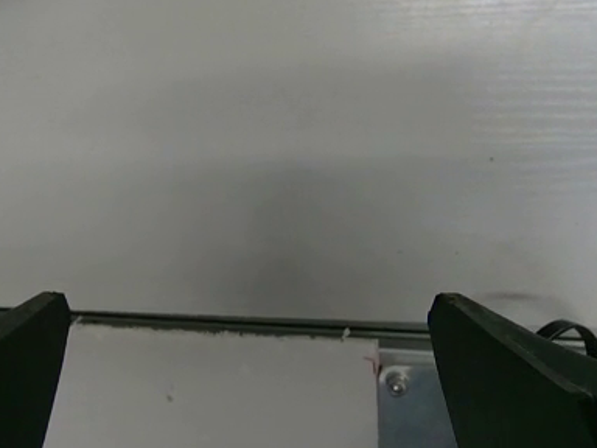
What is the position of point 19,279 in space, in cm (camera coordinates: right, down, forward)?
(-17.2, 3.4, 36.7)

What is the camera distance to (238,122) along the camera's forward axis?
310 millimetres

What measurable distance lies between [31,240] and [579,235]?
29.7cm

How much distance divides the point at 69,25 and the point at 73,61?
19mm

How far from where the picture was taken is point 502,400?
0.109m

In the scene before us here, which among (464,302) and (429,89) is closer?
(464,302)

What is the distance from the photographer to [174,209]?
33.2 cm

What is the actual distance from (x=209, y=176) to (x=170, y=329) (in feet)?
0.309

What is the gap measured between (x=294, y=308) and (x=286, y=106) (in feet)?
0.357

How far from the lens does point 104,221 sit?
343 millimetres

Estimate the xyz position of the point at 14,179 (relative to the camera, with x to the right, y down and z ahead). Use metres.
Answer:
(-0.167, -0.026, 0.348)

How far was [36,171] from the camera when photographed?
0.343m

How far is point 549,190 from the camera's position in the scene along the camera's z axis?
28.9cm

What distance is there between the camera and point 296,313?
0.334 m

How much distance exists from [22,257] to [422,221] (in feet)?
0.775

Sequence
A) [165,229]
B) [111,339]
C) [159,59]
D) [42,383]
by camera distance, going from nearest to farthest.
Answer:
1. [42,383]
2. [159,59]
3. [165,229]
4. [111,339]

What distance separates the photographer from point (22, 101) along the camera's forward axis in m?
0.332

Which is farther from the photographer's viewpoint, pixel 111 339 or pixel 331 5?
pixel 111 339

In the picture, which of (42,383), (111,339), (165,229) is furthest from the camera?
(111,339)

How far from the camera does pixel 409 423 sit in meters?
0.304

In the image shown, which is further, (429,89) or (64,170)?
(64,170)

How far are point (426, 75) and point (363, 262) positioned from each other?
0.098 m

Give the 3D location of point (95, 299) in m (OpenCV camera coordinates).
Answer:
(-0.121, 0.045, 0.359)
